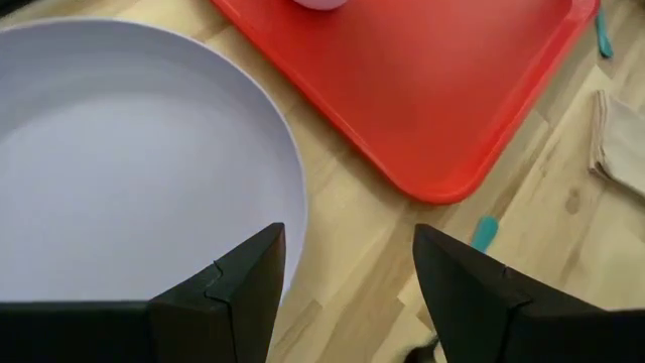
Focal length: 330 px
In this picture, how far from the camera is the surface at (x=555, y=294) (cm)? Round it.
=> 6 centimetres
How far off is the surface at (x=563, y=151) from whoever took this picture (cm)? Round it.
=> 38 centimetres
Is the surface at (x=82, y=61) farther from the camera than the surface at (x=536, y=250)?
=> no
